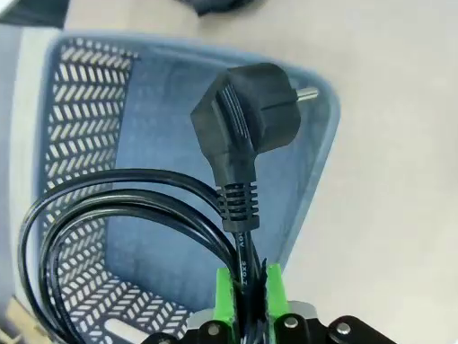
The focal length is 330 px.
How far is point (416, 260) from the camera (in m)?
0.295
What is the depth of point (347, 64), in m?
0.261
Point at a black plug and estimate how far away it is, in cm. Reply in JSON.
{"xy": [247, 116], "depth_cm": 11.4}
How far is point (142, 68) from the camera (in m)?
0.321
